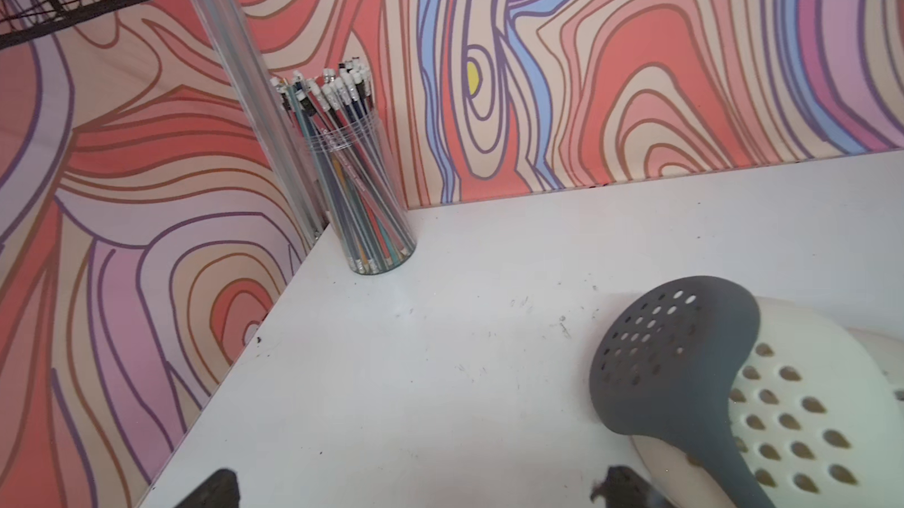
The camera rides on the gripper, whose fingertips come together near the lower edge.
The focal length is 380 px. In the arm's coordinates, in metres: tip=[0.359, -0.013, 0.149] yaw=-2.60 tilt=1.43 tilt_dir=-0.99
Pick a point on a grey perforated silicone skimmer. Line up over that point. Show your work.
Grey perforated silicone skimmer: pixel (674, 355)
Going straight down, the gripper lands: below the image
Error right in the image ≈ 0.118 m
Error up in the image ≈ 0.089 m
Image right, in the arm's axes = (cos(yaw), sin(yaw)) = (cos(-2.60), sin(-2.60)) = (-0.857, -0.516)
Image up, in the arm's axes = (-sin(yaw), cos(yaw)) = (0.516, -0.857)
Move = error right · image right + error up · image up = 0.118 · (-0.857, -0.516) + 0.089 · (0.516, -0.857) = (-0.055, -0.137) m
New position = tip + move = (0.359, -0.013) + (-0.055, -0.137) = (0.304, -0.150) m
Length of the move = √((-0.055)² + (-0.137)²) = 0.148 m
Lined up already (within 0.02 m)? 0.148 ≥ 0.02, so no
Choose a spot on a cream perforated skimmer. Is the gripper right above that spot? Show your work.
Cream perforated skimmer: pixel (839, 378)
Going straight down, the gripper lands: below the image
Error right in the image ≈ 0.164 m
Error up in the image ≈ 0.057 m
Image right, in the arm's axes = (cos(yaw), sin(yaw)) = (cos(-2.60), sin(-2.60)) = (-0.857, -0.516)
Image up, in the arm's axes = (-sin(yaw), cos(yaw)) = (0.516, -0.857)
Move = error right · image right + error up · image up = 0.164 · (-0.857, -0.516) + 0.057 · (0.516, -0.857) = (-0.111, -0.133) m
New position = tip + move = (0.359, -0.013) + (-0.111, -0.133) = (0.248, -0.146) m
Length of the move = √((-0.111)² + (-0.133)²) = 0.173 m
Lined up (within 0.02 m)? 0.173 ≥ 0.02, so no
